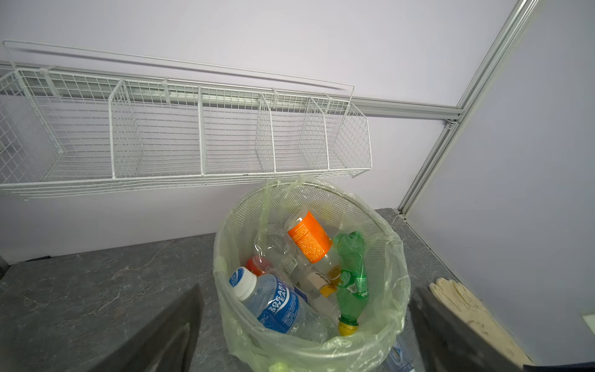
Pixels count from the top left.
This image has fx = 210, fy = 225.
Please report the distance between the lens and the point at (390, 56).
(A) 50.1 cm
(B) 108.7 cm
A

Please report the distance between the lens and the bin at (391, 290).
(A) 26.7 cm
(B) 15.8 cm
A

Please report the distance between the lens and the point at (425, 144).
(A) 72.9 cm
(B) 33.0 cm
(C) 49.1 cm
A

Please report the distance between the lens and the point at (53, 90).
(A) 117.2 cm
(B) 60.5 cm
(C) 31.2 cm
C

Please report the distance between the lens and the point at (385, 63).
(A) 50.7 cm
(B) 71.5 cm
A

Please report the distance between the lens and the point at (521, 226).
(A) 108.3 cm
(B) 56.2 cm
B

